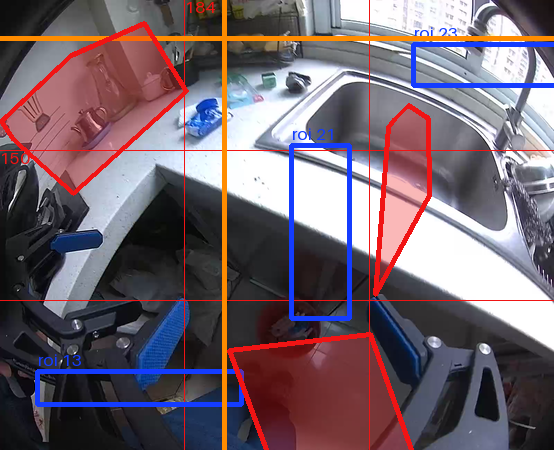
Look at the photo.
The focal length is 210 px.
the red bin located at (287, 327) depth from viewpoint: 79 cm.
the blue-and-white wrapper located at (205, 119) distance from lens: 31 cm.
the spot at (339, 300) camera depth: 55 cm.
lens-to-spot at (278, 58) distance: 42 cm.
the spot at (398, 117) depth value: 43 cm.
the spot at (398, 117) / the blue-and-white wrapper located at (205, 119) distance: 48 cm.
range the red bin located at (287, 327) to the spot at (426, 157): 79 cm.
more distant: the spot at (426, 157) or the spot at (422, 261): The spot at (426, 157).
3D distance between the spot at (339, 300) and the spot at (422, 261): 41 cm.
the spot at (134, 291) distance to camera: 49 cm.
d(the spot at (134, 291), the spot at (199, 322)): 37 cm.
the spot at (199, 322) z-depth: 78 cm.
